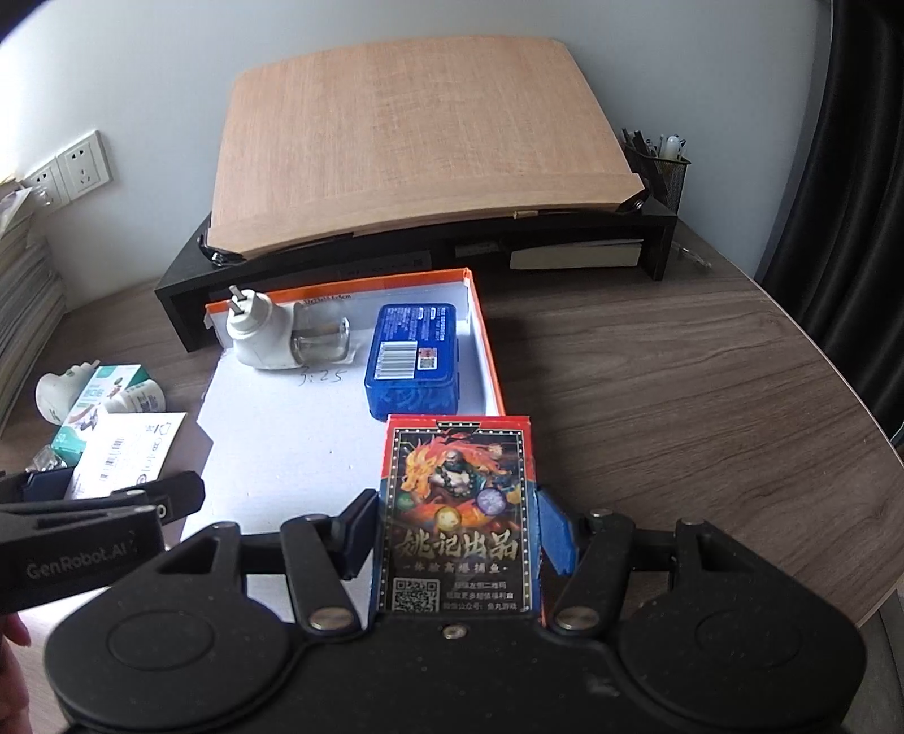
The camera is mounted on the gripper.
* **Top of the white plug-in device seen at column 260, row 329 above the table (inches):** 2.8
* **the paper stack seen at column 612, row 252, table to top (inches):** 1.2
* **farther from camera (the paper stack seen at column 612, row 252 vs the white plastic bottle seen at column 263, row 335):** paper stack
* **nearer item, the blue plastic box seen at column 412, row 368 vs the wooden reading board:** blue plastic box
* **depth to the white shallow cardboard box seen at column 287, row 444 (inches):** 10.5
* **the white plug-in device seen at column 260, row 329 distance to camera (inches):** 10.8
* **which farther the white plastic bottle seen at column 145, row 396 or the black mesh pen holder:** black mesh pen holder
